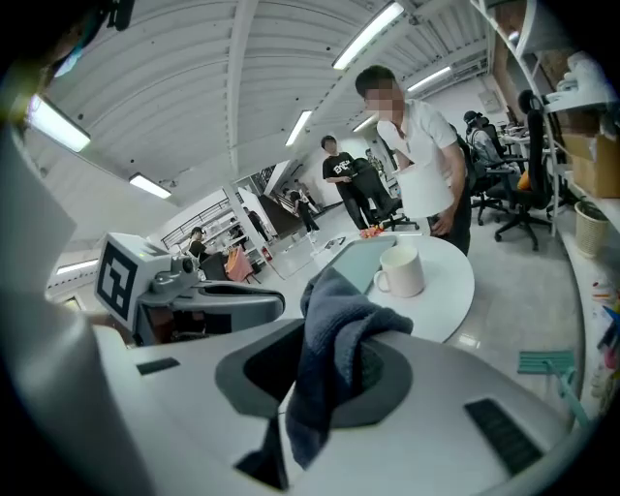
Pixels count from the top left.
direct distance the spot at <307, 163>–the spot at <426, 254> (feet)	18.2
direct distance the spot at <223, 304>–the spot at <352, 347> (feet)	0.3
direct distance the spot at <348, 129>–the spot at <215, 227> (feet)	17.2
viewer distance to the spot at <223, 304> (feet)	0.3
